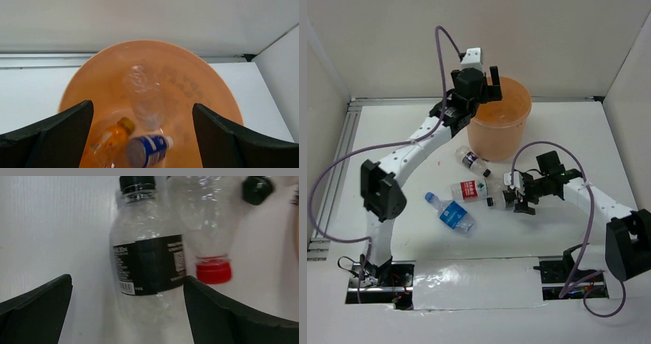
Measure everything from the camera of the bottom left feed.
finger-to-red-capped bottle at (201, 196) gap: 95 millimeters
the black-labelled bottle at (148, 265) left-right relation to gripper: right
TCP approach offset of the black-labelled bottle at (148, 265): 15 millimeters
